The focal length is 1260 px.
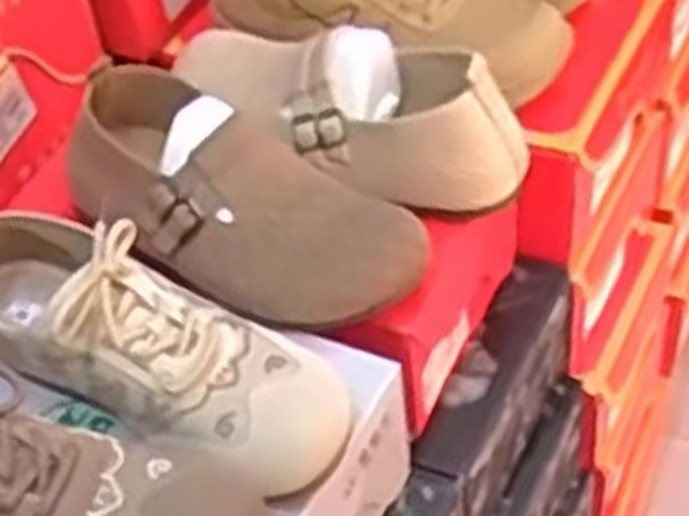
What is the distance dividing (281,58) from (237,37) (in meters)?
0.04

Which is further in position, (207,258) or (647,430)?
(647,430)

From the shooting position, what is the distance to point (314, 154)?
735 millimetres

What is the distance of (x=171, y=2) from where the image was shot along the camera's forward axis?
35.01 inches

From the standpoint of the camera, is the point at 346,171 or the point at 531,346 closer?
the point at 346,171

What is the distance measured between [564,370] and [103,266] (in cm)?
41.0

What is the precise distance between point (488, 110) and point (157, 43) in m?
0.27

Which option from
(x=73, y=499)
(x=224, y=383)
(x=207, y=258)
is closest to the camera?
(x=73, y=499)

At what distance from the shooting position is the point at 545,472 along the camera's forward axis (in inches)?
34.04

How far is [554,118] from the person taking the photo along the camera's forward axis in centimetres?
81.4

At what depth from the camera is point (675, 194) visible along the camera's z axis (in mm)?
1058

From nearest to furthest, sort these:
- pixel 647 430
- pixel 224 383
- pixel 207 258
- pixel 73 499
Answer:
pixel 73 499
pixel 224 383
pixel 207 258
pixel 647 430

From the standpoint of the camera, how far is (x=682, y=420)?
123.0 cm

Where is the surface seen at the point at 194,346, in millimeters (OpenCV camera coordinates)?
(-71, 42, 597)

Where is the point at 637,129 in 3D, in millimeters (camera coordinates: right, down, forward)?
(206, -90, 900)

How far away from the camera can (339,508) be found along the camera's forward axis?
2.152 ft

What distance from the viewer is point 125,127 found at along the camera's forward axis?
30.77 inches

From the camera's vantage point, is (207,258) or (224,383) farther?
(207,258)

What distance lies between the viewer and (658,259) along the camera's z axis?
3.325ft

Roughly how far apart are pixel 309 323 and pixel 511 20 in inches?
9.64

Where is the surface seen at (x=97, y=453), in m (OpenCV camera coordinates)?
(-0.101, 0.080, 0.515)

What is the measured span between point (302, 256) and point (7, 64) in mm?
224

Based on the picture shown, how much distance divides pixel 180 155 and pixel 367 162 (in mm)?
105
